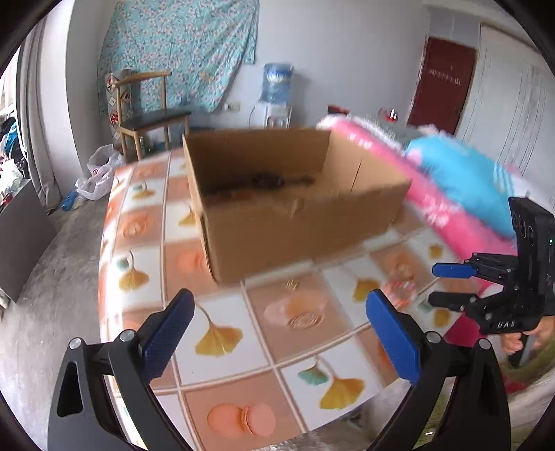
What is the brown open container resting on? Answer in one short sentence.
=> It is resting on the table with the leaf-patterned top.
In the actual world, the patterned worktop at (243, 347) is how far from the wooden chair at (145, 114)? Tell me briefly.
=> That's roughly 1519 mm.
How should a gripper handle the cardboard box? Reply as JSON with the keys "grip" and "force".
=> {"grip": "pinch one side wall near the top edge", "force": "gentle, so the cardboard does not crush"}
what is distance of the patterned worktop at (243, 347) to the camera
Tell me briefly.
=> The camera is 201 mm from the patterned worktop at (243, 347).
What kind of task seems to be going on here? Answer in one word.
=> Manipulation
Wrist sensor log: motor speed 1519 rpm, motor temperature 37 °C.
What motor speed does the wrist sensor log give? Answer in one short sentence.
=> The motor speed is 1519 rpm.
